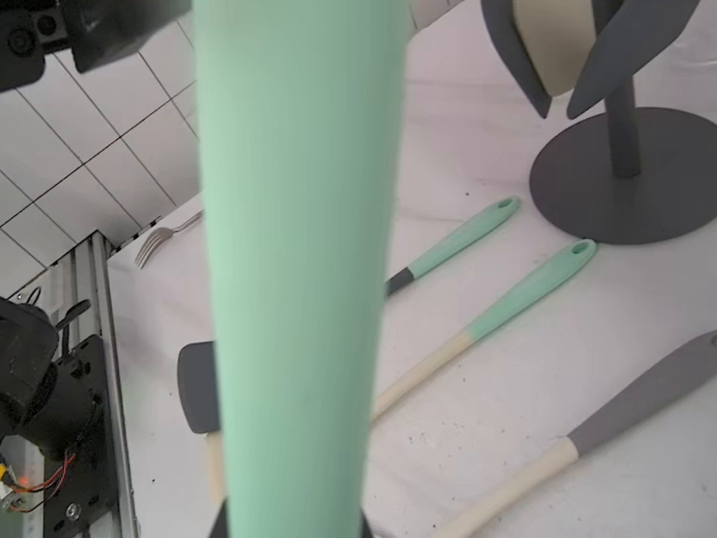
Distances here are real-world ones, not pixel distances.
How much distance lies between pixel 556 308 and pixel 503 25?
189mm

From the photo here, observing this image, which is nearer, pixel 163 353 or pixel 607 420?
pixel 607 420

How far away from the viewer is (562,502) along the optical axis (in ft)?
1.07

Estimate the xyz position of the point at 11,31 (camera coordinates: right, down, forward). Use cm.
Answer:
(-9.9, -6.3, 13.2)

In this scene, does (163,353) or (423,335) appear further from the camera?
(163,353)

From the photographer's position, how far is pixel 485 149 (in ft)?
1.72

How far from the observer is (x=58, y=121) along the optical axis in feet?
2.01

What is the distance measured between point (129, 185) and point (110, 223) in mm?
64

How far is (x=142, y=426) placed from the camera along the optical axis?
1.561ft

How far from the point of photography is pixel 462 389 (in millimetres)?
389

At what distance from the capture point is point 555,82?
0.38 meters

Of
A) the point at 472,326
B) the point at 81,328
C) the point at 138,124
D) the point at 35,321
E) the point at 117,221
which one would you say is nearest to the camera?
the point at 472,326

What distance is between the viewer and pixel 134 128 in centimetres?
66.3

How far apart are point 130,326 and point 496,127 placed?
439 millimetres

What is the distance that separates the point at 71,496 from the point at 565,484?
1.289 ft

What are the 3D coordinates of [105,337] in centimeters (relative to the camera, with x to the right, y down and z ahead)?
(-29.0, 7.2, 56.9)

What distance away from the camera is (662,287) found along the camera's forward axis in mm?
381

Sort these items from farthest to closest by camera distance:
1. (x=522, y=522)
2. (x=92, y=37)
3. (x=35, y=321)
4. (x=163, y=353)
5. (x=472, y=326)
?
(x=163, y=353) → (x=35, y=321) → (x=472, y=326) → (x=522, y=522) → (x=92, y=37)

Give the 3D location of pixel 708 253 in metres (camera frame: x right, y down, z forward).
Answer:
(0.229, -0.012, 0.384)

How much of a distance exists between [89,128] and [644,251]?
623 mm

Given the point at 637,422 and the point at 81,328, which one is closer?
the point at 637,422

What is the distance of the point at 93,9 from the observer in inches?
5.23

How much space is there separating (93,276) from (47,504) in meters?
0.29
